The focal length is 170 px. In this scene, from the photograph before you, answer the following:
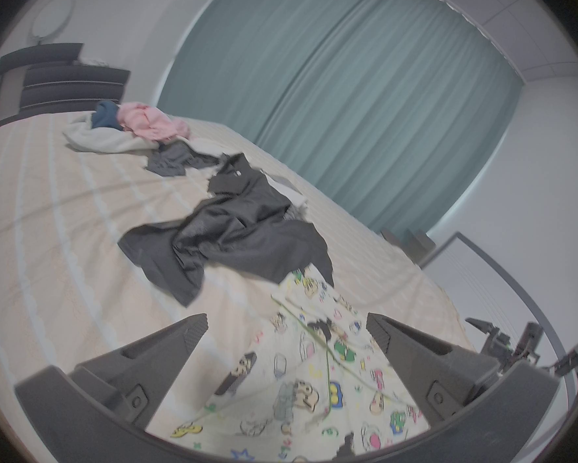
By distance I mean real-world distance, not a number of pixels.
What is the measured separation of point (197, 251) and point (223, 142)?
0.77m

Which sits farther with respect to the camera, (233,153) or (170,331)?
(233,153)

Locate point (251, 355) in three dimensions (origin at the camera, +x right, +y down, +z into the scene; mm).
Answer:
(-44, 148, 172)

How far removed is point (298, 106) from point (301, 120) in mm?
127

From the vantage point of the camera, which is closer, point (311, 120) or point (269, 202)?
point (269, 202)

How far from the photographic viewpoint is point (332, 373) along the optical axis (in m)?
0.20

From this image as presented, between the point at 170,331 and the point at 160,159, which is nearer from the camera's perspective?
the point at 170,331

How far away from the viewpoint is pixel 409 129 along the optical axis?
1.04 metres

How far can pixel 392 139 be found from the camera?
43.76 inches

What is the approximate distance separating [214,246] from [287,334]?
0.17 metres

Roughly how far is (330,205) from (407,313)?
0.71 meters

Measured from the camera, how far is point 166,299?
173mm

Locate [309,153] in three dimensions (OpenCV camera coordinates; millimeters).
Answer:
(168, -650, 1331)

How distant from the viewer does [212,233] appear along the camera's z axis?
237 millimetres

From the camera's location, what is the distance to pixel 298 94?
1145mm

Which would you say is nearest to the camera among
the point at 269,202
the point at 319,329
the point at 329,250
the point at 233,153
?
the point at 319,329

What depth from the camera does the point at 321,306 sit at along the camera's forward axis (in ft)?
0.99

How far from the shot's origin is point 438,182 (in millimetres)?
1157

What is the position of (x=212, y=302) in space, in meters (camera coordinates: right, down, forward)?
(-0.103, 0.095, 0.205)

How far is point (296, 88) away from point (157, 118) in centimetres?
124.0

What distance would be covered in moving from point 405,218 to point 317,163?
0.96m

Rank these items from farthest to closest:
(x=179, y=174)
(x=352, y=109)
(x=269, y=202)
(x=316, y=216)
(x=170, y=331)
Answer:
(x=352, y=109) > (x=316, y=216) > (x=179, y=174) > (x=269, y=202) > (x=170, y=331)

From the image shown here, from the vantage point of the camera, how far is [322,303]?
30.9 cm
